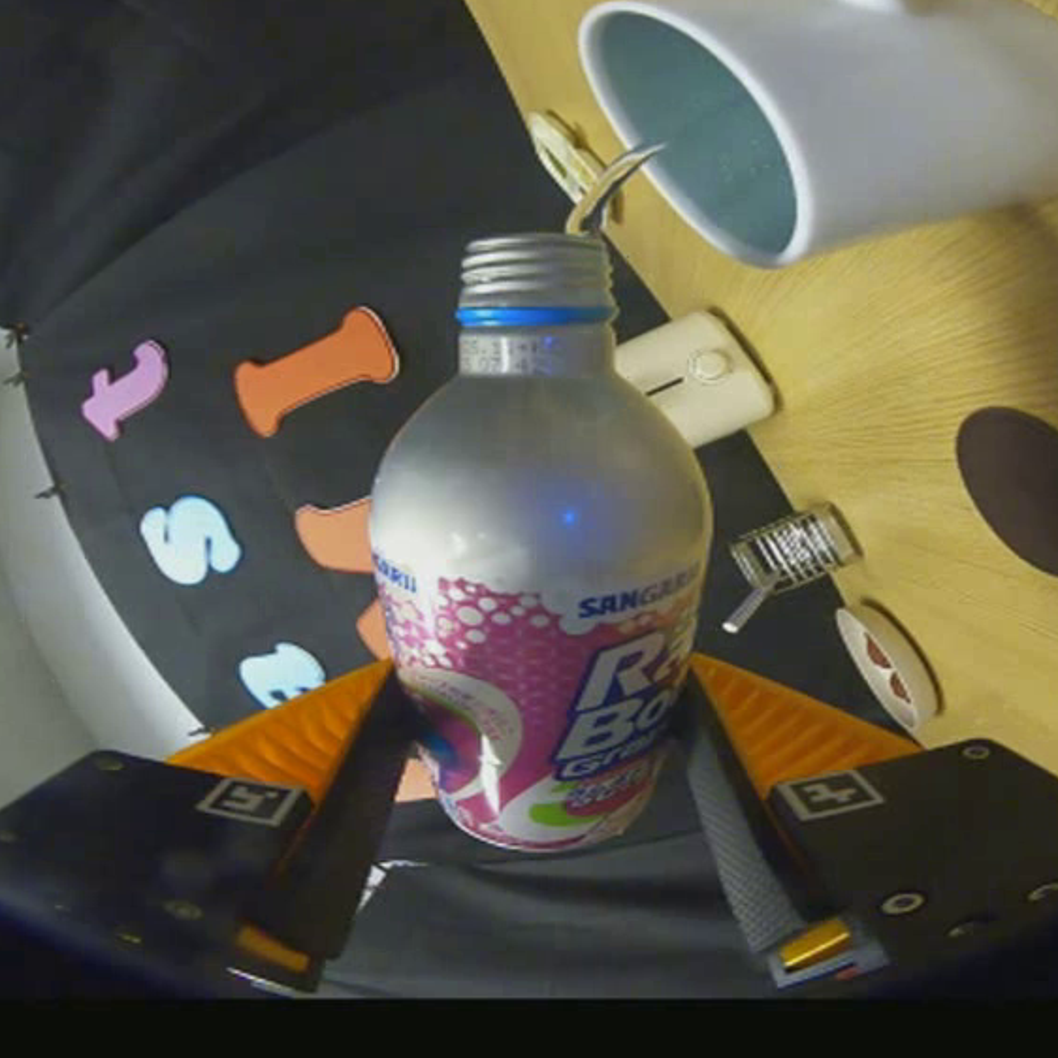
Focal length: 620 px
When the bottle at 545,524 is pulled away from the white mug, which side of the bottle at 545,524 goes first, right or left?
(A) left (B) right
(A)
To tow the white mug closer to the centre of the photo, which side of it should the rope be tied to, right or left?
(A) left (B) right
(A)
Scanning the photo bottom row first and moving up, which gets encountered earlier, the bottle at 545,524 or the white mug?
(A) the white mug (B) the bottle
(B)
